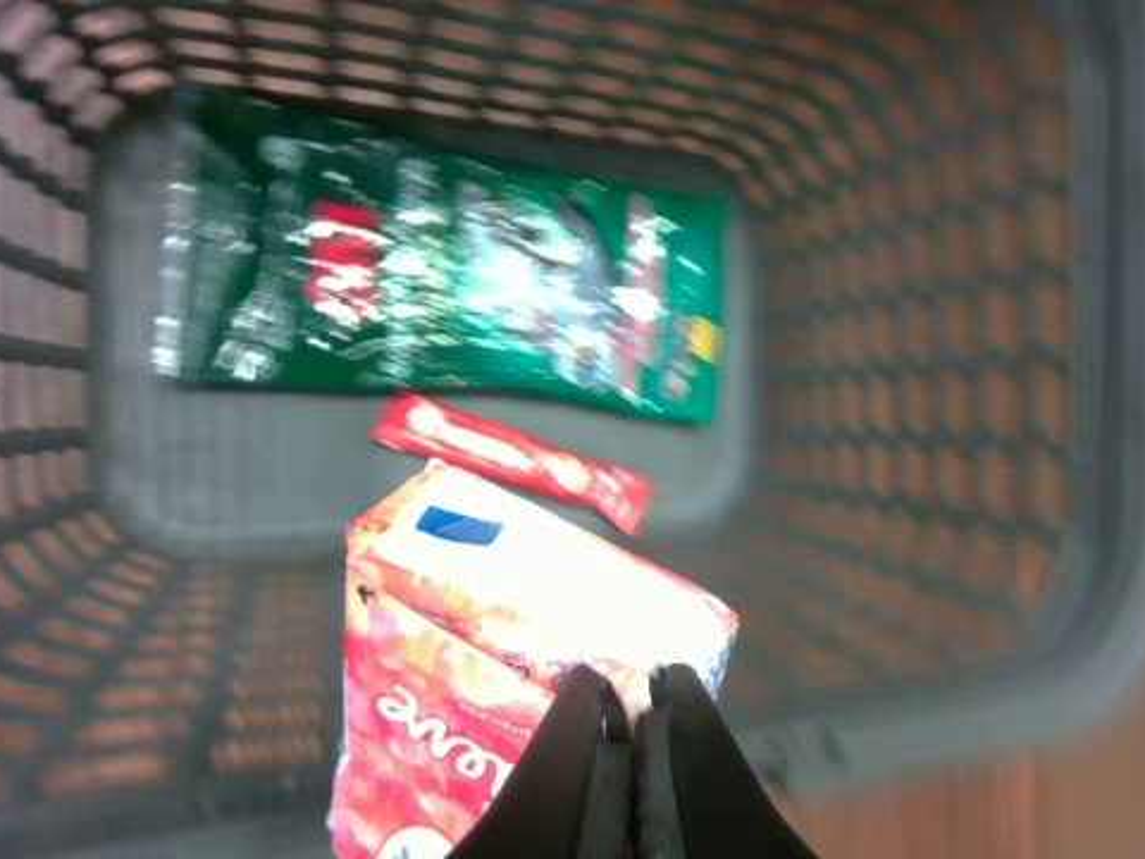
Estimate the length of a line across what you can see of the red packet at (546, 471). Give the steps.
Physical span ≈ 15.5 cm
Opposite edges: (385, 413), (647, 508)
Span in pixels = √((647 − 385)² + (508 − 413)²) = 279 px
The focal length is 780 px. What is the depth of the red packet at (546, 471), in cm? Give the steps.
Depth = focal length × physical span ÷ span in pixels = 780 × 15.5 ÷ 279 = 43.3 cm
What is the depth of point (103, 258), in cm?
35.6
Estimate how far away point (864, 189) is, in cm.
39.5
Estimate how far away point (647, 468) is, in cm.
46.2
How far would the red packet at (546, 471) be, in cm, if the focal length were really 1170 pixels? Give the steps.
Depth = focal length × physical span ÷ span in pixels = 1170 × 15.5 ÷ 279 = 65.0 cm
